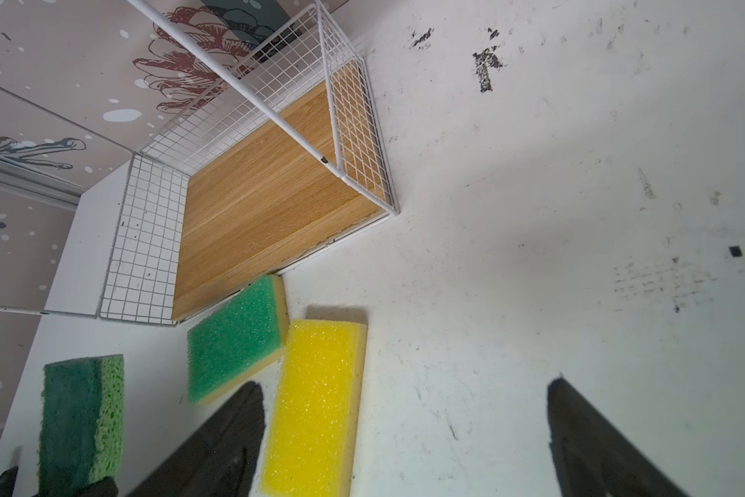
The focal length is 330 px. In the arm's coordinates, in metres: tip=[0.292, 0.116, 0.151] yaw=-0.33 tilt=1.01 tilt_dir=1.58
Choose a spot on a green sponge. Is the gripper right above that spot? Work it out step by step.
Green sponge: at (237, 339)
Spot straight below the gripper: (506, 386)
Gap right in the picture ≈ -0.237 m
Gap up in the picture ≈ 0.036 m
Picture right, in the arm's axes = (cos(yaw), sin(yaw)) = (cos(-0.33), sin(-0.33)) = (0.946, -0.324)
Picture up, in the arm's axes = (-sin(yaw), cos(yaw)) = (0.324, 0.946)
Move = gap right * picture right + gap up * picture up = -0.237 * (0.946, -0.324) + 0.036 * (0.324, 0.946) = (-0.213, 0.111) m
Target = tip + move = (0.292, 0.116) + (-0.213, 0.111) = (0.079, 0.227) m
Distance to move = sqrt((-0.213)^2 + 0.111^2) = 0.240 m
Lined up (within 0.02 m)? 0.240 >= 0.02, so no
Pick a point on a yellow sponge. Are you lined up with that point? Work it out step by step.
Yellow sponge: at (313, 429)
Spot straight below the gripper: (506, 386)
Gap right in the picture ≈ -0.139 m
Gap up in the picture ≈ -0.025 m
Picture right, in the arm's axes = (cos(yaw), sin(yaw)) = (cos(-0.33), sin(-0.33)) = (0.946, -0.324)
Picture up, in the arm's axes = (-sin(yaw), cos(yaw)) = (0.324, 0.946)
Move = gap right * picture right + gap up * picture up = -0.139 * (0.946, -0.324) + (-0.025) * (0.324, 0.946) = (-0.140, 0.021) m
Target = tip + move = (0.292, 0.116) + (-0.140, 0.021) = (0.152, 0.137) m
Distance to move = sqrt((-0.140)^2 + 0.021^2) = 0.142 m
Lined up (within 0.02 m)? 0.142 >= 0.02, so no
